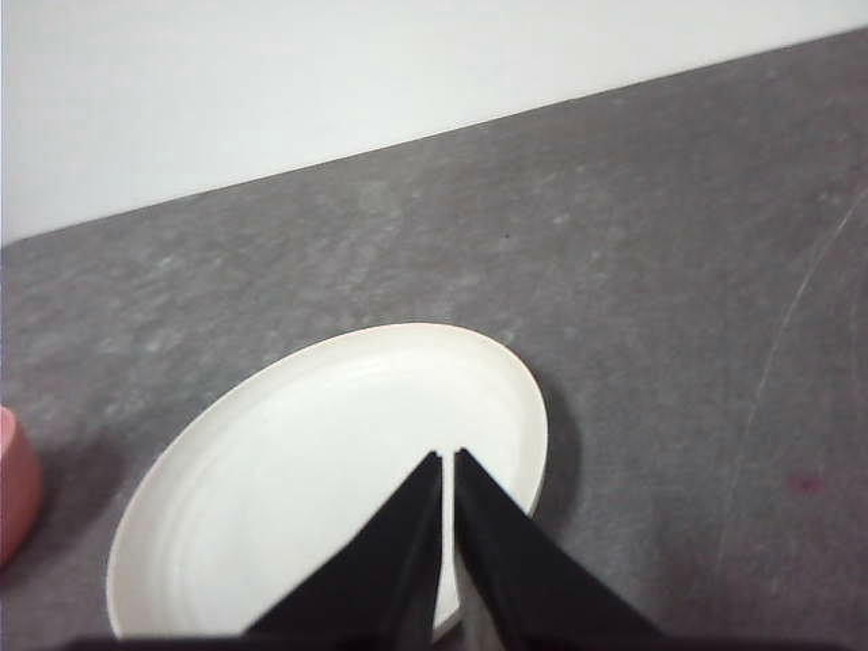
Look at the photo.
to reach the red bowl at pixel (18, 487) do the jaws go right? No
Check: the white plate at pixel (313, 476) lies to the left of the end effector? Yes
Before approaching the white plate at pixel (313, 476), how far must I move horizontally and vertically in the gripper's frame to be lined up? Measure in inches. Left by 3 in and down by 4 in
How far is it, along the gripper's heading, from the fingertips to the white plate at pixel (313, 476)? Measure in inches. 6 in
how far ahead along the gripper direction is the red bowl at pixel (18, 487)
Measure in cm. 16 cm
